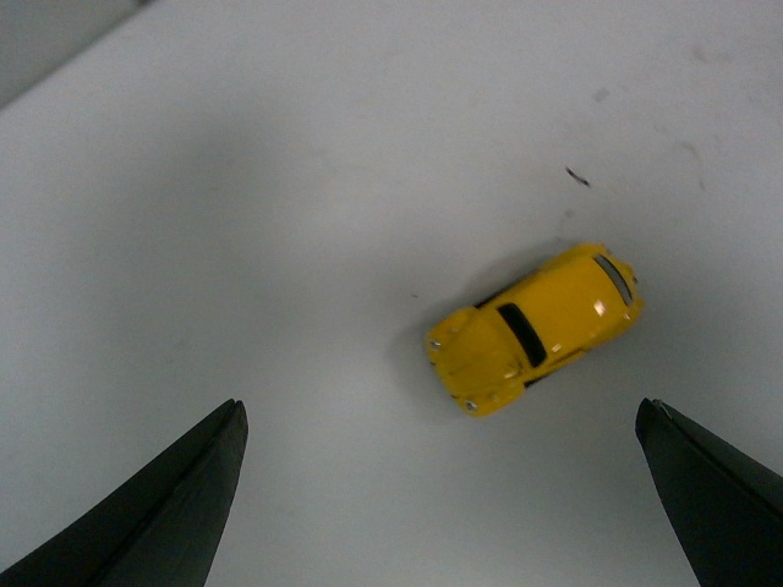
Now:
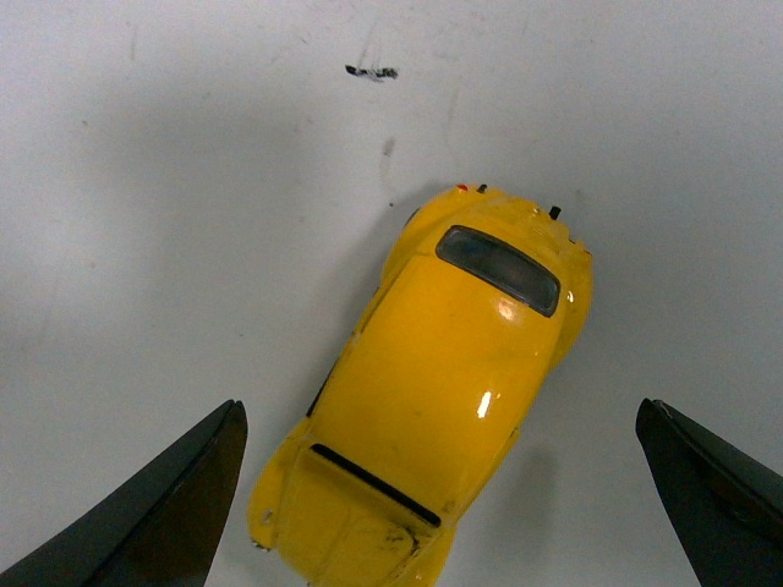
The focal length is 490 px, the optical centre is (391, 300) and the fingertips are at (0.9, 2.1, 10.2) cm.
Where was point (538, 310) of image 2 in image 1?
[624, 301]
